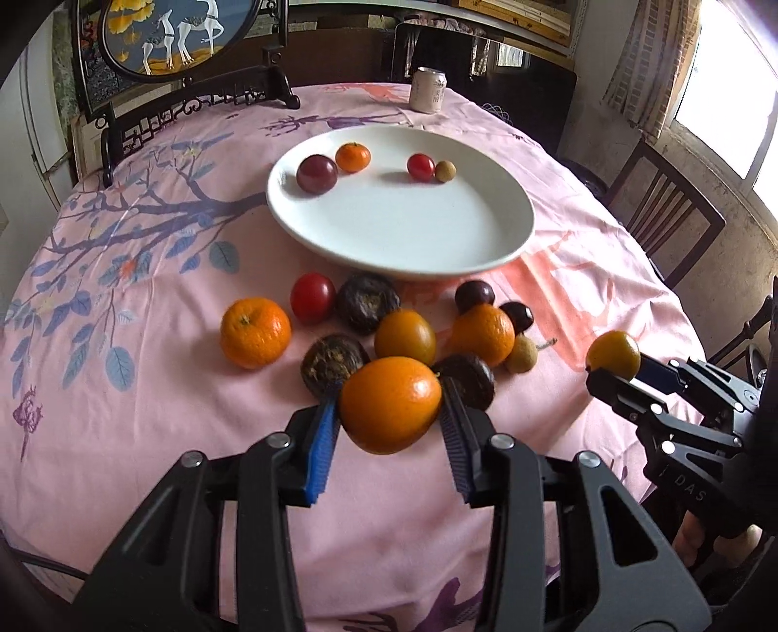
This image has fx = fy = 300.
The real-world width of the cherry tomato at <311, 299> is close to 2.9 cm.
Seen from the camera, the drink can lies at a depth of 44.3 cm.
